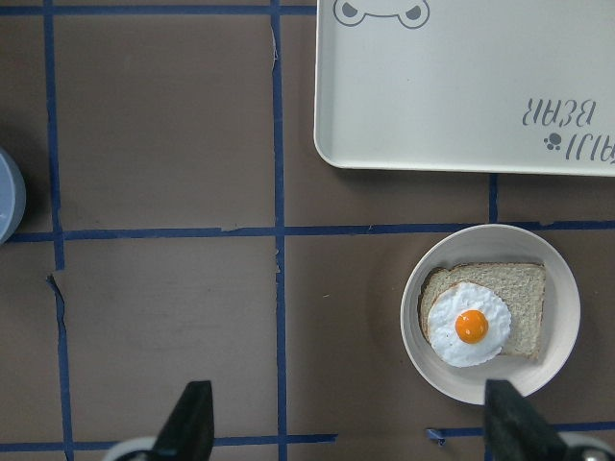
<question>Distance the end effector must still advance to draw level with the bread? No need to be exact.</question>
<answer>Measured along the approach axis, the fingertips are short of the bread by 33 centimetres.</answer>
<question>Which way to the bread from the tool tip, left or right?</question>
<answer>With the gripper as reference, the bread sits to the right.</answer>
